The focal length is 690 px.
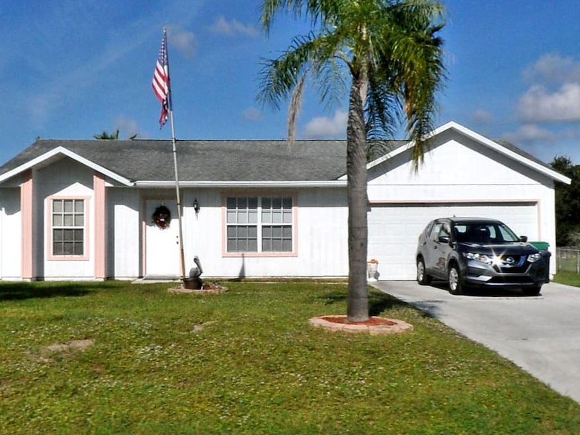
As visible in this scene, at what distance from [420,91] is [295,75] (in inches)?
70.3

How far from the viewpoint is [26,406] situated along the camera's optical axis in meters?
6.07

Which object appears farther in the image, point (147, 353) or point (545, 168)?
point (545, 168)

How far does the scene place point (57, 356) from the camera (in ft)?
24.7

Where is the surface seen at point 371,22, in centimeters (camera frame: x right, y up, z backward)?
(107, 256, -912)

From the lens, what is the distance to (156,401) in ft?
20.6

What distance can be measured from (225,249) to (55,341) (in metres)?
9.98

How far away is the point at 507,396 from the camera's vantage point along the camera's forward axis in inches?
261

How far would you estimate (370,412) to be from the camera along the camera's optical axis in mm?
6101

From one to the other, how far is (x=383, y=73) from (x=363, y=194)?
1.75 metres

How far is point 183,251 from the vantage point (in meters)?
16.2

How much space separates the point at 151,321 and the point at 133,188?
8.65 m

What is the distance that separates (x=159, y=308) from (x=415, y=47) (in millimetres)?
5736

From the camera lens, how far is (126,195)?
1783 cm

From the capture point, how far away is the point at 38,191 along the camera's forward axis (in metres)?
17.4

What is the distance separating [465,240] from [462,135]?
397 cm

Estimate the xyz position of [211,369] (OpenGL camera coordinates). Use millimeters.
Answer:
(-826, -1600, -7203)

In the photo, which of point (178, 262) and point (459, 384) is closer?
point (459, 384)

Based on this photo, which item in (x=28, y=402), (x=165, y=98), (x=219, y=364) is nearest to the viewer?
(x=28, y=402)

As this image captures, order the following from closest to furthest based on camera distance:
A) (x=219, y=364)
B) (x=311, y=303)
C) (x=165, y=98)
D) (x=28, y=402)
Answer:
(x=28, y=402) → (x=219, y=364) → (x=311, y=303) → (x=165, y=98)

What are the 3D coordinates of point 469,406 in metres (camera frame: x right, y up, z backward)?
(1.63, -1.72, -6.28)

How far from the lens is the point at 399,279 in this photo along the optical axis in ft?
60.1

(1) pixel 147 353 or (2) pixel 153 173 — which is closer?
(1) pixel 147 353
